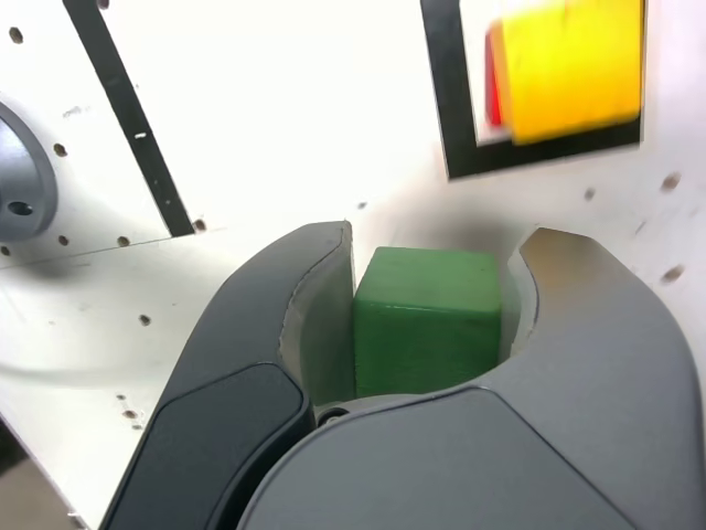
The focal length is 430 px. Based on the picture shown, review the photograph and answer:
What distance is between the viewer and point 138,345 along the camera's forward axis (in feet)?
1.150

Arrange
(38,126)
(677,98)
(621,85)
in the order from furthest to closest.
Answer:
(38,126), (677,98), (621,85)

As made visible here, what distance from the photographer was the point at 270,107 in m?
0.244

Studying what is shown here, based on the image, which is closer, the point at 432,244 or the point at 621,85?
the point at 621,85

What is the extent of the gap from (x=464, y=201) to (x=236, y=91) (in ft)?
0.475

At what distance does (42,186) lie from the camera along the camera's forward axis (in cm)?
28.5

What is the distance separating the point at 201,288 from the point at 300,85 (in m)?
0.160

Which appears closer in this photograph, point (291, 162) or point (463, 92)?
point (463, 92)

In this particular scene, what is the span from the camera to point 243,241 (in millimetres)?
288

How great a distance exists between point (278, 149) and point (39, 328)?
277 millimetres

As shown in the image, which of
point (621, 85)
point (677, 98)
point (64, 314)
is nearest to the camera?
point (621, 85)

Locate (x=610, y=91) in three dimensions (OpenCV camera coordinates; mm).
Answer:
(91, -61, 148)

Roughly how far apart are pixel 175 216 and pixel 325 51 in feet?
0.478

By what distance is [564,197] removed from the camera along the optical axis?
0.237 meters

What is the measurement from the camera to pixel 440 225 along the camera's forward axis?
0.845 feet

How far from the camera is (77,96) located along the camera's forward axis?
0.862 feet

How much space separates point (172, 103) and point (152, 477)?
0.243 meters

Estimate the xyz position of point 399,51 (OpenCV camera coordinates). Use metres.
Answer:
(0.026, -0.110, 0.219)

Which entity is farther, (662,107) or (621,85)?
(662,107)

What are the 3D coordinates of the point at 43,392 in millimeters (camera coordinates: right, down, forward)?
(-289, 120, 403)

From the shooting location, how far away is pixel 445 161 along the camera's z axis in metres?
0.240

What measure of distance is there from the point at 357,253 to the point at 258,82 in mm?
116

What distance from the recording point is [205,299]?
0.316 meters
